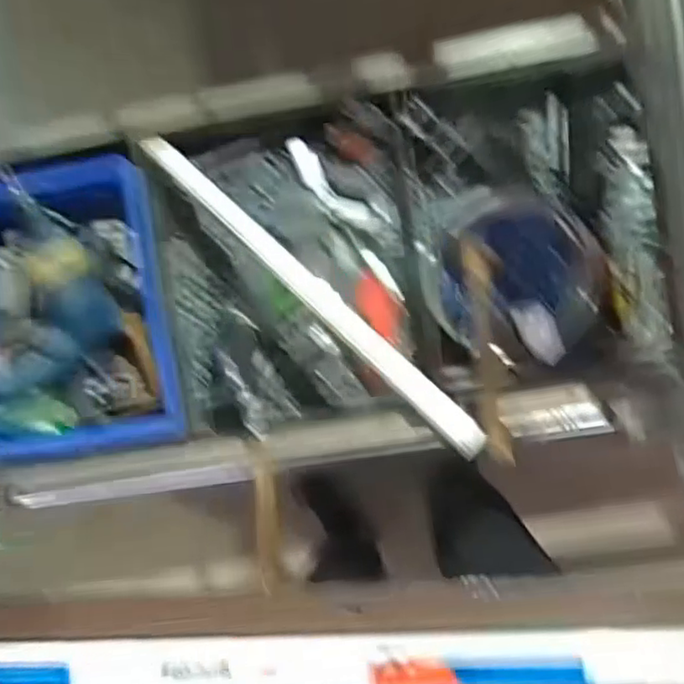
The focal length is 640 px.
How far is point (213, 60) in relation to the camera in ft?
4.652

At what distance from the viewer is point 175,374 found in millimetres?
814

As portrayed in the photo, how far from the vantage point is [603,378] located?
2.553ft

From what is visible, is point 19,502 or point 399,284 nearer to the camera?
point 19,502

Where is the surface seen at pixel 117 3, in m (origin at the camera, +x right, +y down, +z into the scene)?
(-0.476, -0.718, 1.341)

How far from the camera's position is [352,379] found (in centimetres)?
87.0

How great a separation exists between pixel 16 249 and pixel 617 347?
77.0 centimetres

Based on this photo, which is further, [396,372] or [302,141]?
[302,141]

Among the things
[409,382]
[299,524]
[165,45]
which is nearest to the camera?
[409,382]

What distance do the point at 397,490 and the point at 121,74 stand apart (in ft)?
3.437

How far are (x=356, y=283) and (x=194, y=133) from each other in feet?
0.967

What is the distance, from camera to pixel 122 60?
1.360m

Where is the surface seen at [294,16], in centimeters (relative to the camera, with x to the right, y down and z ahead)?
(-10.5, -71.4, 139.8)

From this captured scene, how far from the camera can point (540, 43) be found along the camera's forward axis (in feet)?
4.274

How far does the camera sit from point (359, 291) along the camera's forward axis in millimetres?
867

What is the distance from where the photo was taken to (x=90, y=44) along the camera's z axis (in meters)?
1.333

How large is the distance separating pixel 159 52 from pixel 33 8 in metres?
0.255

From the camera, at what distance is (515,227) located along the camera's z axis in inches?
32.93

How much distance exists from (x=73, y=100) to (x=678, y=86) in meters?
1.178

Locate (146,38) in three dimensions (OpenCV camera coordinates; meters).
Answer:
(-0.426, -0.661, 1.377)

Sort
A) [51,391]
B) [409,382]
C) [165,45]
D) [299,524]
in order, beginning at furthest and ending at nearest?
[165,45] > [299,524] > [51,391] > [409,382]

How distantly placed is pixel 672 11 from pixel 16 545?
0.805 m

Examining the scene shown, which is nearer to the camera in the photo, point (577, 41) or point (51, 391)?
point (51, 391)
